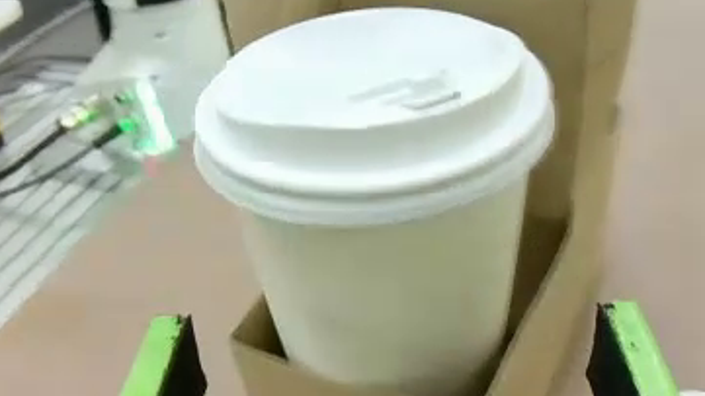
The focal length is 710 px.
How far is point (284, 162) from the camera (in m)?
0.148
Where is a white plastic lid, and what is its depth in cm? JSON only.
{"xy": [381, 116], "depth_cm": 14.5}
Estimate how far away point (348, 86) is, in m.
0.157
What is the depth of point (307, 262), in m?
0.161
